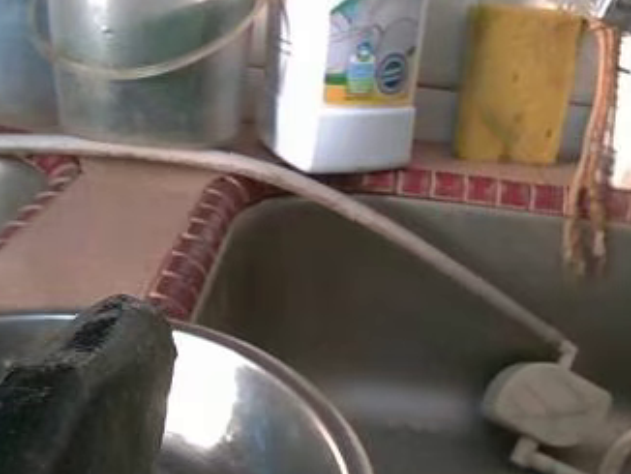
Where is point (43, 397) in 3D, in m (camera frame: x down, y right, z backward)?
(0.015, -0.025, -0.071)

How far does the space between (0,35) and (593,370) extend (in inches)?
15.87

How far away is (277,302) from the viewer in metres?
0.449

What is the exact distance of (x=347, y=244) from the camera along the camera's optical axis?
1.470 feet

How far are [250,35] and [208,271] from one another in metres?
0.151

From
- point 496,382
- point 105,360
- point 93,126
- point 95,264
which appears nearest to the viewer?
point 105,360

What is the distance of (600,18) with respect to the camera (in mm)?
413

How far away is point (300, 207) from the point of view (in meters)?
0.436

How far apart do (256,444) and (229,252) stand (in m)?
0.199

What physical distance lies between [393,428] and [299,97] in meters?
0.211

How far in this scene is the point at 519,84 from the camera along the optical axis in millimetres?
475

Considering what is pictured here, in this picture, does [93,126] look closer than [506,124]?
Yes

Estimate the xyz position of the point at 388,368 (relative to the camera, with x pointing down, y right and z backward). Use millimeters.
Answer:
(82, 46, -482)

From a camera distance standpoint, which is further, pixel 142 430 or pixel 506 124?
pixel 506 124

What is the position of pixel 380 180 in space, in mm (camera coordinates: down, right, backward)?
(-32, 38, -453)

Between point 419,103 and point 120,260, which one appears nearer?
point 120,260

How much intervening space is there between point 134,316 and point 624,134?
42.0 cm

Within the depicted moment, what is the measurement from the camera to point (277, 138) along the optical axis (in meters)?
0.442

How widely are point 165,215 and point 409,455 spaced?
216mm

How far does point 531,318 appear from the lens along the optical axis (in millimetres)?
461

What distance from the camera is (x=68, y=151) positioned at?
0.426 meters

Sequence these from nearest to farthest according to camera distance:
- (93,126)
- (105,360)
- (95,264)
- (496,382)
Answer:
(105,360), (95,264), (93,126), (496,382)

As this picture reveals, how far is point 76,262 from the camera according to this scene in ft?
1.021
